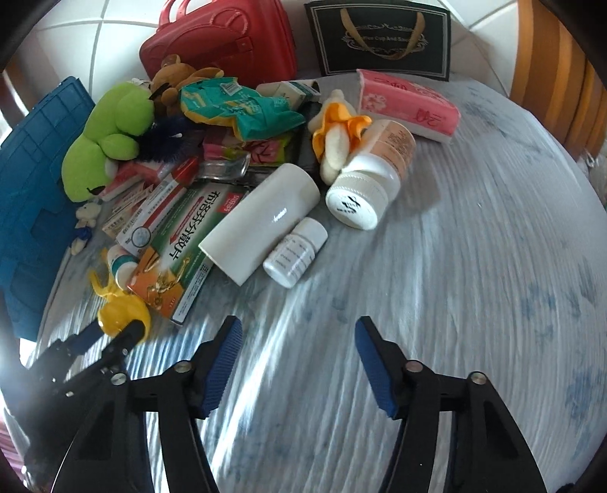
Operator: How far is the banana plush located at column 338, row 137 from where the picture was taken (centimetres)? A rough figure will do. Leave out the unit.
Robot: 16
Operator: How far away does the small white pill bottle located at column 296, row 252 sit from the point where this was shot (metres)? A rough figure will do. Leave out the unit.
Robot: 0.16
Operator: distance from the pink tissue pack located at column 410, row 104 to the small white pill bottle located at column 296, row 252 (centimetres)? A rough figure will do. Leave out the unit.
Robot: 19
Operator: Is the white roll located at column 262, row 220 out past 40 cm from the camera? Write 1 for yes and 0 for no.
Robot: 0
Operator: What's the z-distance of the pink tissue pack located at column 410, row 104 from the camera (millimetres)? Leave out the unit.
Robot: 182
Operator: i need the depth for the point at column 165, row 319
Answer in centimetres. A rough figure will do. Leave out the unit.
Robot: 19
